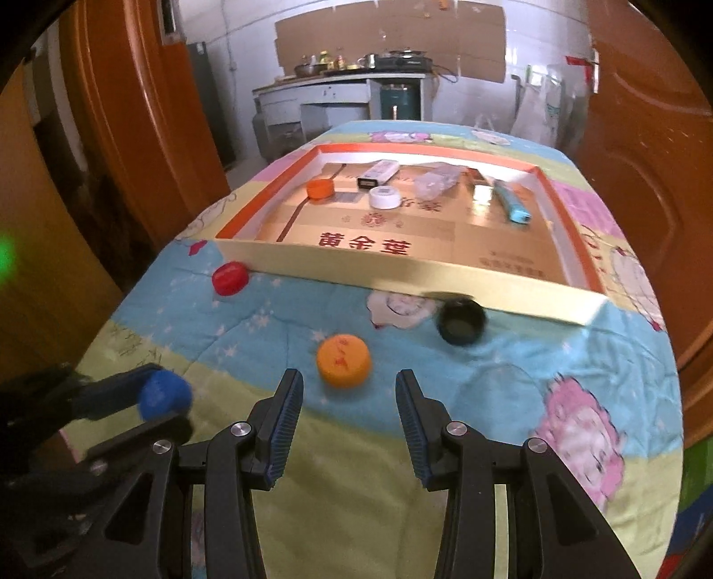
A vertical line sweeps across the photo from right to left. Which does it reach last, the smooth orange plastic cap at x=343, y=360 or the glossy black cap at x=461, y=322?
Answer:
the smooth orange plastic cap
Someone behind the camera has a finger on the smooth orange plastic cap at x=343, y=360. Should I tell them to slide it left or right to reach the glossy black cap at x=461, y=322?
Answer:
right
